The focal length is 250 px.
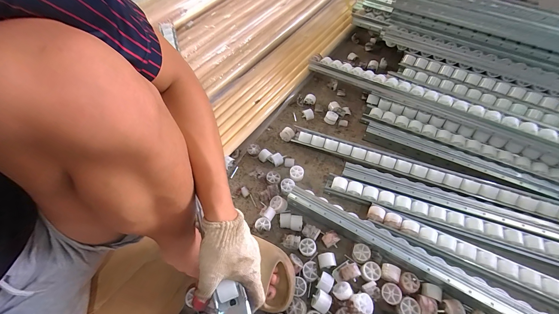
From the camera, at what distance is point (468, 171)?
59.1 cm

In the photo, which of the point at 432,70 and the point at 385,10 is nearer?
the point at 432,70

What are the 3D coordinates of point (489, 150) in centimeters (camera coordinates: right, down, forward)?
(52.5, -1.6, 62.3)

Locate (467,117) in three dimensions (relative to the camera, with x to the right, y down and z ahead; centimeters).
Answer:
(47.0, -9.9, 62.3)

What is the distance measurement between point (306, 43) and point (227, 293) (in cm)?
88.9

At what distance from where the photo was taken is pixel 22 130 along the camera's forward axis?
6.44 inches

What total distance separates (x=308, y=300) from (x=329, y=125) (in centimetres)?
45.6

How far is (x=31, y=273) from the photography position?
329 mm

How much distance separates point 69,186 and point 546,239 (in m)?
0.787

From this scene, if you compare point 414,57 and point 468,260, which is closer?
point 468,260

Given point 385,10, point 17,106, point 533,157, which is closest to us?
point 17,106

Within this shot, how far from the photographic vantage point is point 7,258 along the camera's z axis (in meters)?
0.293

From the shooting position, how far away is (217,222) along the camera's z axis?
1.046ft

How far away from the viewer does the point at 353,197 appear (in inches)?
22.88

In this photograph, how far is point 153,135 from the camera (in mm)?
223

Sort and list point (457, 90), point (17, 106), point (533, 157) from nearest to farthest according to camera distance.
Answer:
point (17, 106)
point (533, 157)
point (457, 90)

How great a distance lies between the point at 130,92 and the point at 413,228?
1.804 feet

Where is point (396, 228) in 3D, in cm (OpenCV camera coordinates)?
(24.8, 15.3, 52.9)

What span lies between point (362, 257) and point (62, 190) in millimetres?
497

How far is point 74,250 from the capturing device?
380 mm

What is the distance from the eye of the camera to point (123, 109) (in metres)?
0.191

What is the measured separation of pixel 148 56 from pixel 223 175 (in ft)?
0.544
